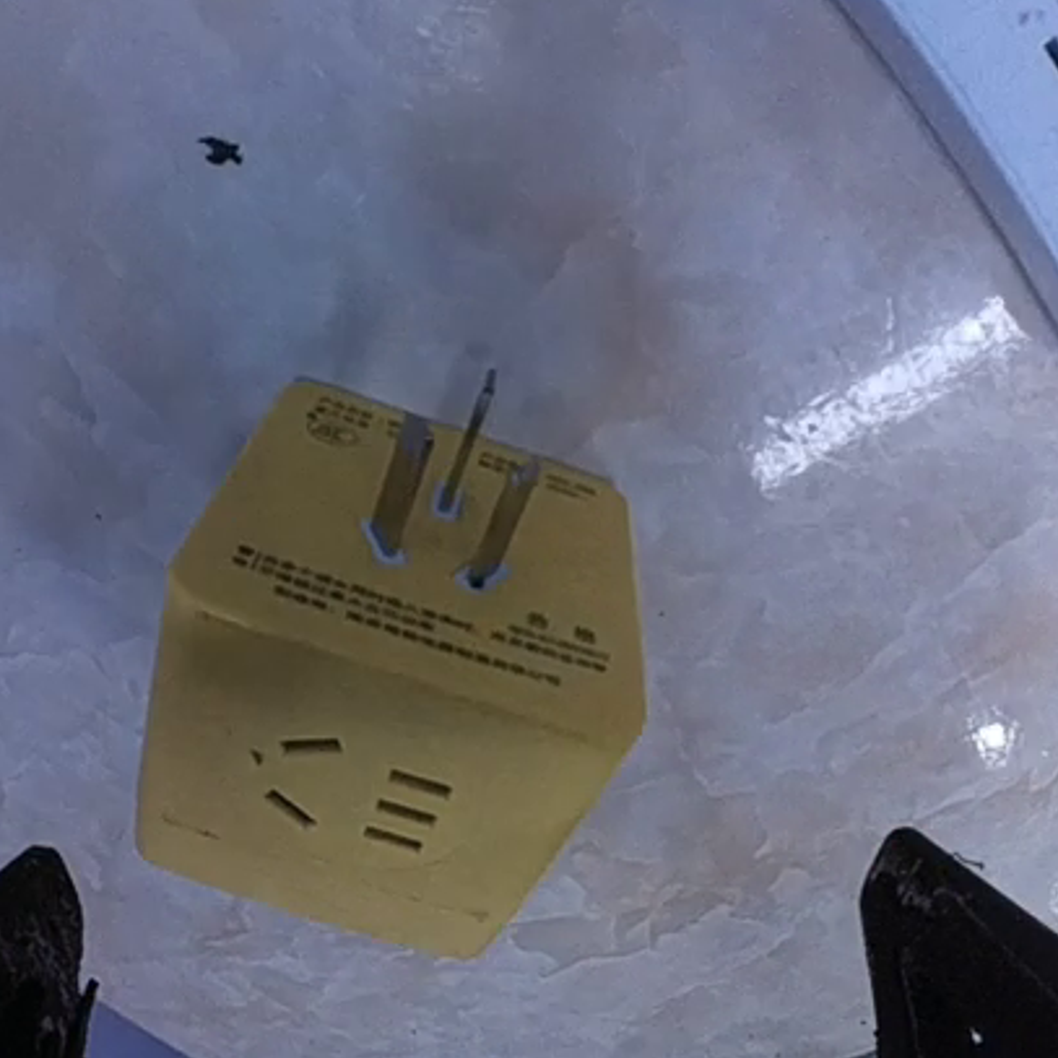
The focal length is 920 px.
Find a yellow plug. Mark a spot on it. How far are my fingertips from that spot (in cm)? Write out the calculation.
Where the fingertips would meet: pixel (469, 900), depth ≈ 9.4 cm
Yellow plug: pixel (399, 692), depth ≈ 10.1 cm
Ahead = object depth − fingertip depth = 10.1 − 9.4 = 0.7 cm
Right of the fingertips ≈ -0.8 cm
Down from the fingertips ≈ -2.3 cm
Total distance = √(ahead² + right² + down²) = √(0.7² + (-0.8)² + (-2.3)²) = 2.5 cm
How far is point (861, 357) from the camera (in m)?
0.138
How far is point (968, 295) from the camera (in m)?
0.131
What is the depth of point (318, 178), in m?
0.135
